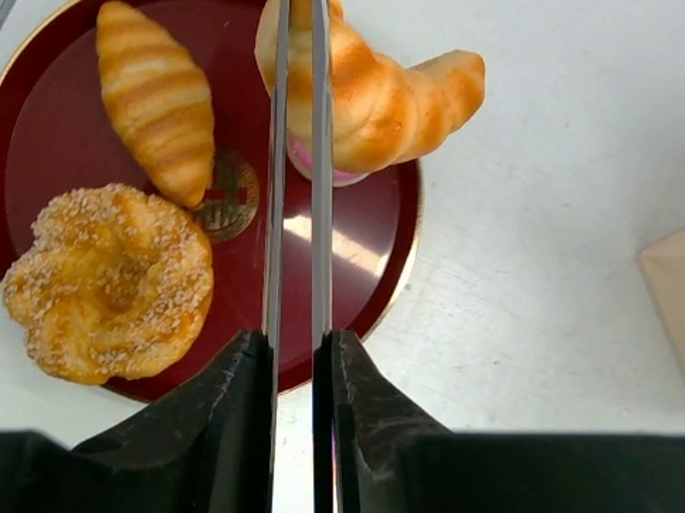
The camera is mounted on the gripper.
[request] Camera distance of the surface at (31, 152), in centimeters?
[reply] Roughly 37.5 centimeters from the viewpoint.
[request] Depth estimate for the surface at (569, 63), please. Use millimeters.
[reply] Approximately 454 millimeters.
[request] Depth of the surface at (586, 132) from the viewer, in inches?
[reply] The depth is 18.0 inches.
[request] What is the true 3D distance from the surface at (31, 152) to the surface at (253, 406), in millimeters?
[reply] Somewhere around 332 millimeters.
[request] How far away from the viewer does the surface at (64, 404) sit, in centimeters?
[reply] Its depth is about 38.3 centimeters.
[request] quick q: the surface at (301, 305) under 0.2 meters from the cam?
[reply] no
